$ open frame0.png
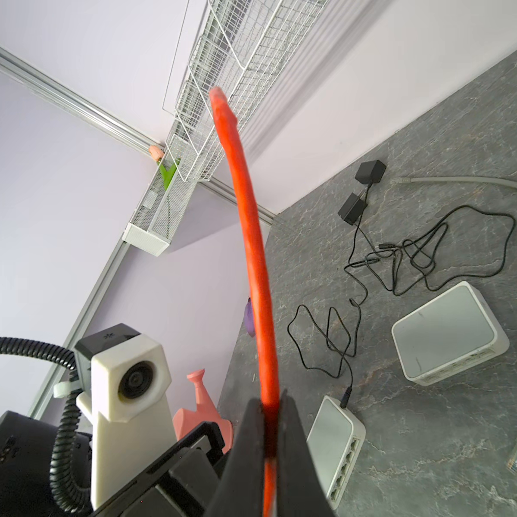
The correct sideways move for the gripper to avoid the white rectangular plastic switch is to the left.
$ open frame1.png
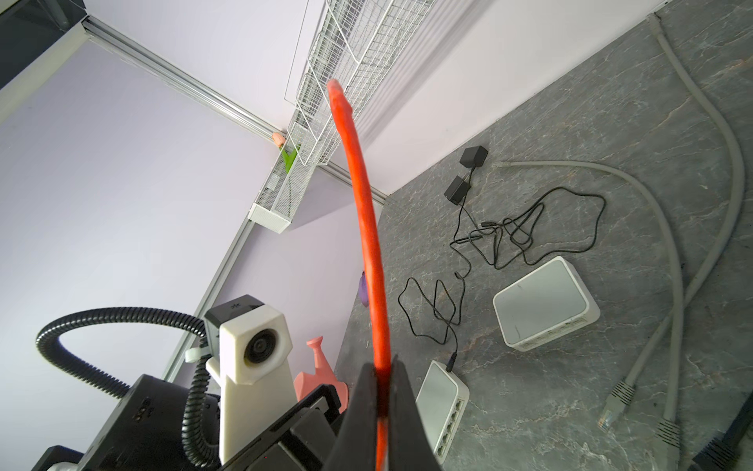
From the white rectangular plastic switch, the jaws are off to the left as seen in the photo.
